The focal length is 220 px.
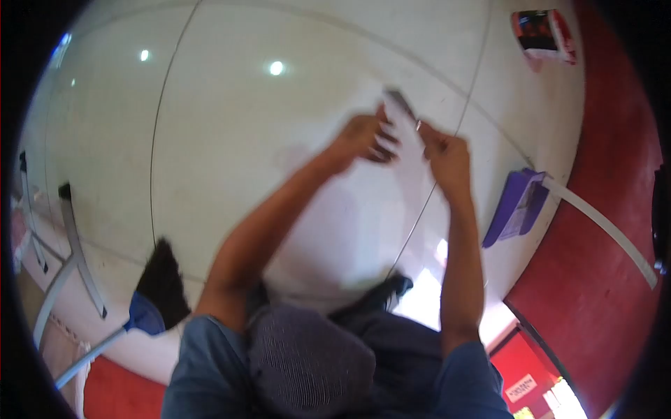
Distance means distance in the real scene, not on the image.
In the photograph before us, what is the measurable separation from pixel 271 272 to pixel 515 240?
975mm

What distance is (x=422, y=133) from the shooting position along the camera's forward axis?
293 millimetres

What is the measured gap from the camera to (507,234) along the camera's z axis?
67.5 centimetres

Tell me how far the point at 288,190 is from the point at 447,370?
0.36m

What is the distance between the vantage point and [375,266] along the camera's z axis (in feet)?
1.79

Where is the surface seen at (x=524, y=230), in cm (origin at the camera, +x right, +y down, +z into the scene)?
(83.7, 5.4, 71.4)

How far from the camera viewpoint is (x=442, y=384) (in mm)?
227

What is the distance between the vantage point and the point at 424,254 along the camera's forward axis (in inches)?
21.81

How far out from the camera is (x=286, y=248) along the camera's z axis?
1.529ft

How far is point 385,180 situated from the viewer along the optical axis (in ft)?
1.38

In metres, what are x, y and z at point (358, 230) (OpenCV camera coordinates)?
(0.038, 0.026, 0.477)

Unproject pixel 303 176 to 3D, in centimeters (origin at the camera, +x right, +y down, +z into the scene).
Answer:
(-5.1, -5.6, 28.2)

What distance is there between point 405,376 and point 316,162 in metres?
0.41

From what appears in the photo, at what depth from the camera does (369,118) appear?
0.27m

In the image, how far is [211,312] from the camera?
0.706 feet
